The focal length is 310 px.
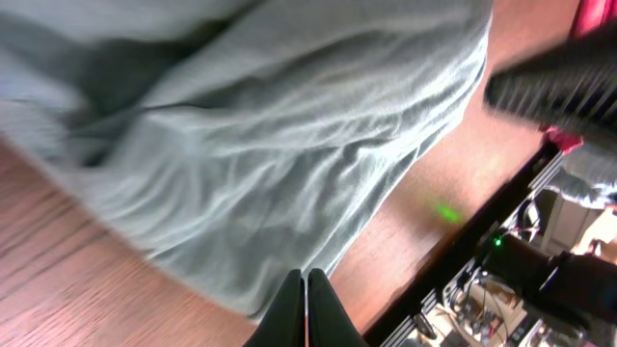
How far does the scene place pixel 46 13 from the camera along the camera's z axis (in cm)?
9.9

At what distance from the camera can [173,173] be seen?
0.13 m

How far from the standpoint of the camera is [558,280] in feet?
1.16

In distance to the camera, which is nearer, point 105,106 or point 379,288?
point 105,106

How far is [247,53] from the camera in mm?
126

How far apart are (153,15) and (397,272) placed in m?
0.33

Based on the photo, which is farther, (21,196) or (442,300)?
(442,300)

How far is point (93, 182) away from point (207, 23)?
7.4 centimetres

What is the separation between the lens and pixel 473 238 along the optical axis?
409 millimetres

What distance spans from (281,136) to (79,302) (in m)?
0.13

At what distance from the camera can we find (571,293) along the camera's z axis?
0.34 metres

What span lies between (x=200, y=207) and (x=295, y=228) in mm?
59

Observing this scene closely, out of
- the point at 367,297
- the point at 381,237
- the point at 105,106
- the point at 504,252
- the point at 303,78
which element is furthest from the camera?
the point at 504,252

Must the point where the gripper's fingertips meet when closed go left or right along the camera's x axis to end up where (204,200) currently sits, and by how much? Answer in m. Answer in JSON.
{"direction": "left", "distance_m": 0.046}

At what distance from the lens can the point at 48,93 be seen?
4.14 inches

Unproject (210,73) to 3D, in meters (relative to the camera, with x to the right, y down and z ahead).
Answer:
(-0.039, -0.039, 0.121)

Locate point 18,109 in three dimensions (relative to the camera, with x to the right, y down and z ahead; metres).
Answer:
(-0.096, -0.021, 0.102)

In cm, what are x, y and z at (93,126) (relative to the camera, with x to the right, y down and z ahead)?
(-7.9, -1.7, 11.3)

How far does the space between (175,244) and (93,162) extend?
5.1 cm

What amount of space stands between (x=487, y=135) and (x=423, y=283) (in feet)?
0.65

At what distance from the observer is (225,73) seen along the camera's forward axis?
0.12 m

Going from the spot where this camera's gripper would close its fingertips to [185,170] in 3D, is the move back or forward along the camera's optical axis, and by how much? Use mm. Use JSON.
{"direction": "forward", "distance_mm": 36}

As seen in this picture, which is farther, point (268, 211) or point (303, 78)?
point (268, 211)

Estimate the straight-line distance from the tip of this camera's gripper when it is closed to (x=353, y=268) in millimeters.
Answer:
204

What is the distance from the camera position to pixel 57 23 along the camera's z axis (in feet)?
0.33

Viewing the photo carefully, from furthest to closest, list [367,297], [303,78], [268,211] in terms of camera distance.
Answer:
1. [367,297]
2. [268,211]
3. [303,78]

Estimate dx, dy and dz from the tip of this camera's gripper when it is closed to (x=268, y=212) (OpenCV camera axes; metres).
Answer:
(-0.021, -0.013, 0.074)
